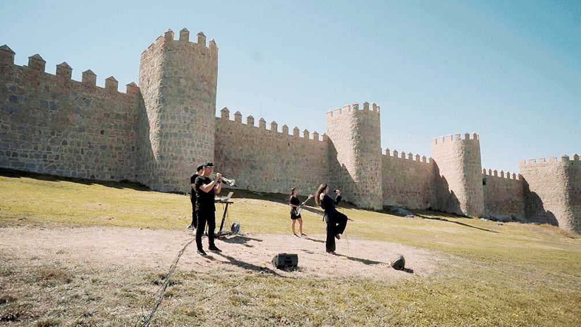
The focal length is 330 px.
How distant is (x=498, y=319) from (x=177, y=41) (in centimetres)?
2123

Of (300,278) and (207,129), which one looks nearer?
(300,278)

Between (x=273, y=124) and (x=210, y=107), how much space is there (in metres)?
8.23

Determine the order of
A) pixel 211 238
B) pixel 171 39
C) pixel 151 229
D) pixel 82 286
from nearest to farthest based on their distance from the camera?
pixel 82 286 → pixel 211 238 → pixel 151 229 → pixel 171 39

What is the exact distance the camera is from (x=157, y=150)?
19641 mm

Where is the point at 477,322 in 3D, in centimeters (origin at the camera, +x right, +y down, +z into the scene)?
(302, 256, 530)

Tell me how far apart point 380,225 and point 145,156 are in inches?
591

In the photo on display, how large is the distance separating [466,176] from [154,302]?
39.1m

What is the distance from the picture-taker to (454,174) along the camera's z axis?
37906 millimetres

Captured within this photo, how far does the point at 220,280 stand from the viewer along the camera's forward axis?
560cm

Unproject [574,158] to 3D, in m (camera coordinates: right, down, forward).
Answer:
(34.86, -0.60, 40.28)

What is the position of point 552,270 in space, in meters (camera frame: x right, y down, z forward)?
(8.03, 3.28, 10.03)

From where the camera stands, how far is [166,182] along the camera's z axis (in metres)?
19.2

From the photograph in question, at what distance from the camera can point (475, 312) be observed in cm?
566

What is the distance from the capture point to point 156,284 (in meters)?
5.11

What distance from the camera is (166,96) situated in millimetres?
20078

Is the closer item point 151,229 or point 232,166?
point 151,229

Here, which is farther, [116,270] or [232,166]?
[232,166]

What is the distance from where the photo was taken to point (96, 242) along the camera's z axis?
712 cm

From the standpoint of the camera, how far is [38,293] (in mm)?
4285

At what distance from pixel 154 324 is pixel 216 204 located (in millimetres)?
13890

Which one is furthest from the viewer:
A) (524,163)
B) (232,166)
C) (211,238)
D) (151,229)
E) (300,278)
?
(524,163)

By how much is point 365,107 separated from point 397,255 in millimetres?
23379
